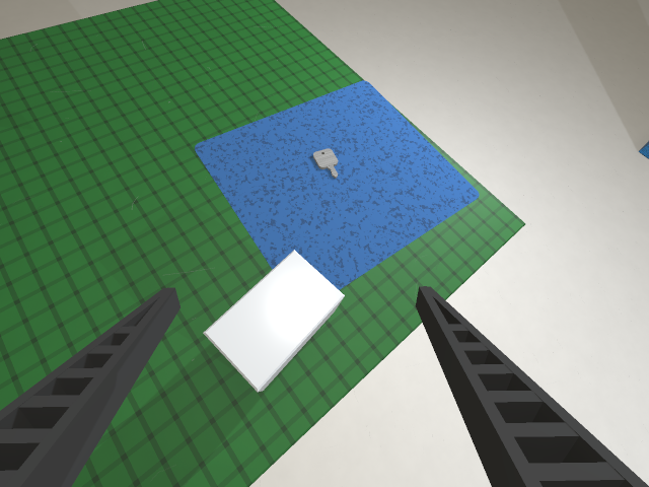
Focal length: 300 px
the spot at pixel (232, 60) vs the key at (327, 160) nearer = key at (327, 160)
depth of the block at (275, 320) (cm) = 23
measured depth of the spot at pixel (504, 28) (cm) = 178
